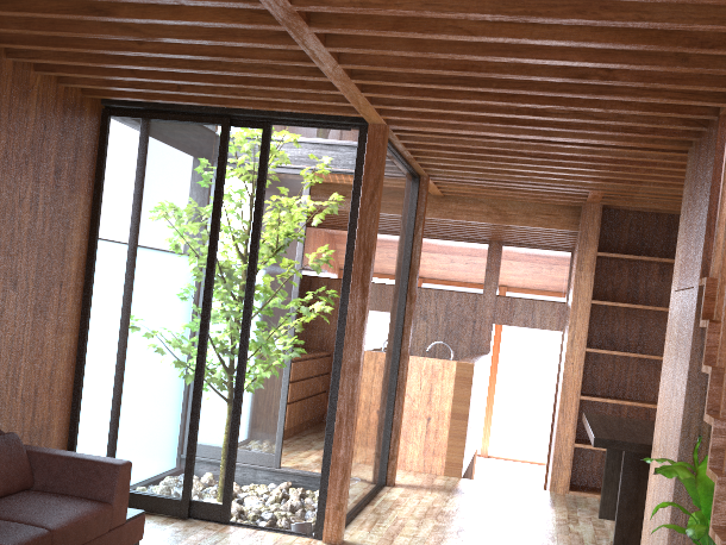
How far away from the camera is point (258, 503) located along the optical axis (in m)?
7.14

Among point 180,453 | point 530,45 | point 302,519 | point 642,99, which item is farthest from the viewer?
point 302,519

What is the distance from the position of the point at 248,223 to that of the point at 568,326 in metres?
3.47

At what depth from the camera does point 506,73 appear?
4.27m

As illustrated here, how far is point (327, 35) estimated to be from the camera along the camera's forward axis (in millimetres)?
4113

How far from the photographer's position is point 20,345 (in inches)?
210

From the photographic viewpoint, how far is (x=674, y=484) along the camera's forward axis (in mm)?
4588

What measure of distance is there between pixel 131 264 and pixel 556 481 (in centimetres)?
407

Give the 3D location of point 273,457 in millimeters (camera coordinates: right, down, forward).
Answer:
(-680, 1402, 7910)

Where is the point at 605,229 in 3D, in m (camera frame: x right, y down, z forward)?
(1.97, -0.35, 8.77)

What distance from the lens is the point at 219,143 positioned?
19.4 feet

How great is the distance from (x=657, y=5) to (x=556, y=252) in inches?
303

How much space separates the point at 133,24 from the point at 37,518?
6.69 ft

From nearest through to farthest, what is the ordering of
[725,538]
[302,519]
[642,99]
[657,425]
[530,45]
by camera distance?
[725,538] → [530,45] → [642,99] → [657,425] → [302,519]

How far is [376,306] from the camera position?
21.6 ft

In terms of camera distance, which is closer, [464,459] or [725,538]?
[725,538]

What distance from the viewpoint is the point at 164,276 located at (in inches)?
234

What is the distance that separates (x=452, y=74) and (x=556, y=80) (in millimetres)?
412

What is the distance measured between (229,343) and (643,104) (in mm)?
2569

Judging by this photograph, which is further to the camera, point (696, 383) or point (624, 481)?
point (624, 481)

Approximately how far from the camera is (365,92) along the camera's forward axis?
4938 mm

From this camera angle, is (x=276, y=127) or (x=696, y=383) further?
(x=276, y=127)

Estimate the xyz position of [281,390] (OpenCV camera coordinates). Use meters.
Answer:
(-0.62, 0.90, 7.93)
